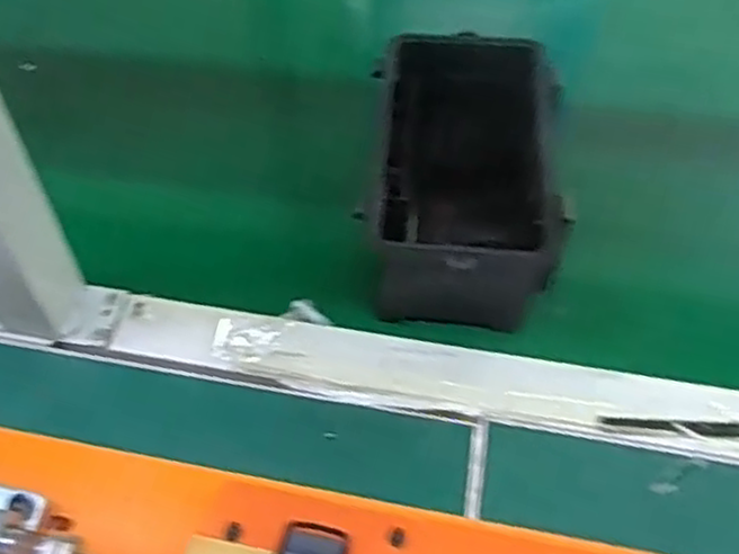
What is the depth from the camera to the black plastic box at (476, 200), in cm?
47.9
